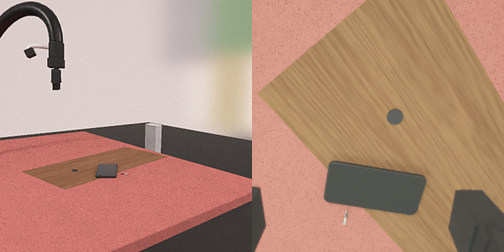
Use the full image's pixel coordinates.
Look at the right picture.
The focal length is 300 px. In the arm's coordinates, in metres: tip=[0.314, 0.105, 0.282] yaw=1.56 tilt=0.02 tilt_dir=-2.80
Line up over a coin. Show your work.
Coin: at (395, 116)
Where the gripper would land: (361, 75)
Gap right in the image ≈ 0.046 m
Gap up in the image ≈ -0.053 m
Image right, in the arm's axes = (cos(yaw), sin(yaw)) = (cos(1.56), sin(1.56)) = (0.011, 1.000)
Image up, in the arm's axes = (-sin(yaw), cos(yaw)) = (-1.000, 0.011)
Move = gap right × image right + gap up × image up = 0.046 × (0.011, 1.000) + (-0.053) × (-1.000, 0.011) = (0.054, 0.045) m
Goal = tip + move = (0.314, 0.105) + (0.054, 0.045) = (0.368, 0.150) m
Length of the move = √(0.054² + 0.045²) = 0.070 m
Lined up already (within 0.02 m)? 0.070 ≥ 0.02, so no
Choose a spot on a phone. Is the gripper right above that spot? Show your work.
Phone: at (374, 187)
Where the gripper would land: (361, 75)
Gap right in the image ≈ 0.022 m
Gap up in the image ≈ -0.159 m
Image right, in the arm's axes = (cos(yaw), sin(yaw)) = (cos(1.56), sin(1.56)) = (0.011, 1.000)
Image up, in the arm's axes = (-sin(yaw), cos(yaw)) = (-1.000, 0.011)
Move = gap right × image right + gap up × image up = 0.022 × (0.011, 1.000) + (-0.159) × (-1.000, 0.011) = (0.159, 0.020) m
Goal = tip + move = (0.314, 0.105) + (0.159, 0.020) = (0.473, 0.125) m
Length of the move = √(0.159² + 0.020²) = 0.160 m
Lined up (within 0.02 m)? 0.160 ≥ 0.02, so no
